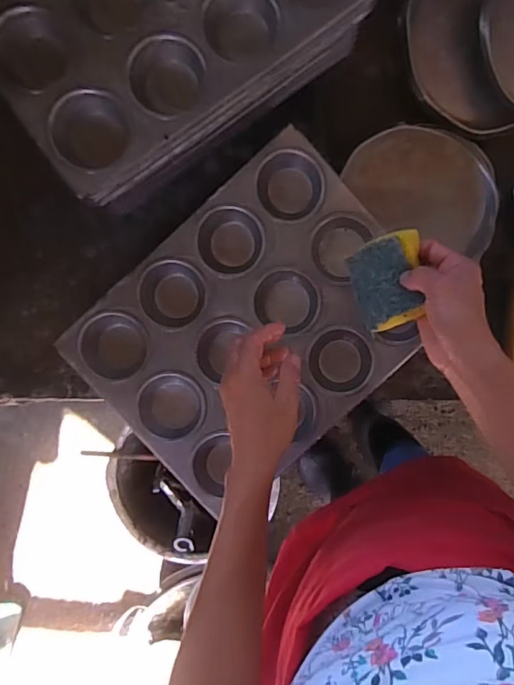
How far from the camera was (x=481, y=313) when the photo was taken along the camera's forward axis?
37.0 cm

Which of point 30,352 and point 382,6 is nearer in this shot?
point 30,352

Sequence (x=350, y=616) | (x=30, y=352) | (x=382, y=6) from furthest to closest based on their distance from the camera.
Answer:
(x=382, y=6) → (x=30, y=352) → (x=350, y=616)

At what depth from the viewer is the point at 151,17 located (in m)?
0.50

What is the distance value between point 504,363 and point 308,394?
219mm

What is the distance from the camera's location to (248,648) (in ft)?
1.18

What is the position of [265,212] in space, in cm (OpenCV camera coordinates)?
(1.8, -12.9, 53.5)

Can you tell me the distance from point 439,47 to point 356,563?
0.62 metres

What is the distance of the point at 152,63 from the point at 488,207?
0.41 m

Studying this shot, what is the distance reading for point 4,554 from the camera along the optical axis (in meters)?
1.44

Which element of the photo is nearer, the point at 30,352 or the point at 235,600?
the point at 235,600

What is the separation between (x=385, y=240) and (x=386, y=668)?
0.31m

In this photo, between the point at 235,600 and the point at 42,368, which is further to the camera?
the point at 42,368

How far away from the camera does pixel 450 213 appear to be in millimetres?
620

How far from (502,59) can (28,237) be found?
0.60 m

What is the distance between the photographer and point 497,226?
613 millimetres

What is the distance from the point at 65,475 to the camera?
1453 millimetres

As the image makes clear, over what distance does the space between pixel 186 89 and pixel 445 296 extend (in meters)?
0.32

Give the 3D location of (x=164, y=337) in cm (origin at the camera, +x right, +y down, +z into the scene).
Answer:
(-8.8, 0.0, 55.3)

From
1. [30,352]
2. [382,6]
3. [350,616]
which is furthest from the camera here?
[382,6]

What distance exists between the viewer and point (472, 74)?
62.3cm

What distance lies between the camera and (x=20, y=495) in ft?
4.74

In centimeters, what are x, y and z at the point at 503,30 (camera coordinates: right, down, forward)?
(31.4, -38.2, 60.8)
